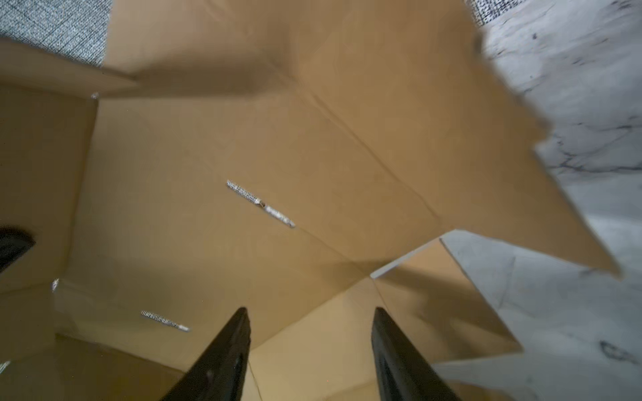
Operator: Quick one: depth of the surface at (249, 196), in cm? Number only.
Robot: 11.6
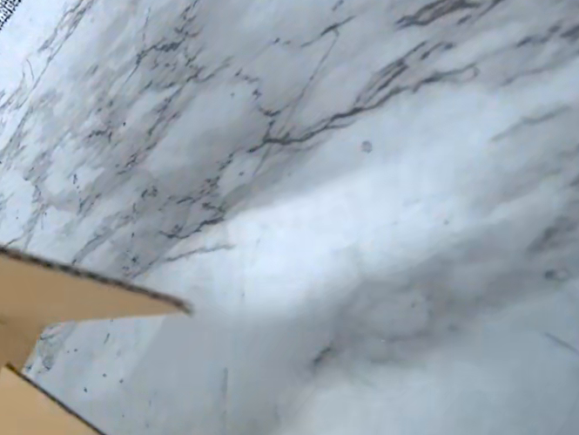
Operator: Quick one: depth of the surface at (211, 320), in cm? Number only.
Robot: 15.0
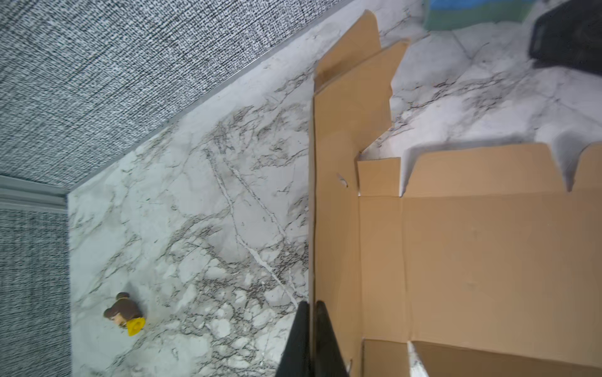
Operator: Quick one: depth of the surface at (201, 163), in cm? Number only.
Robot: 34.9
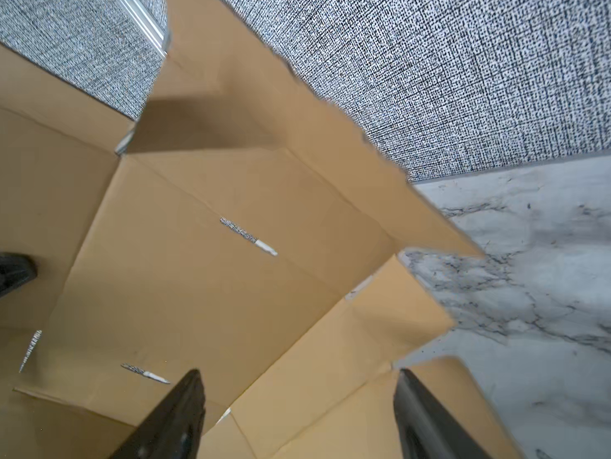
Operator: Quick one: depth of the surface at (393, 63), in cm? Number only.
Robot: 40.8
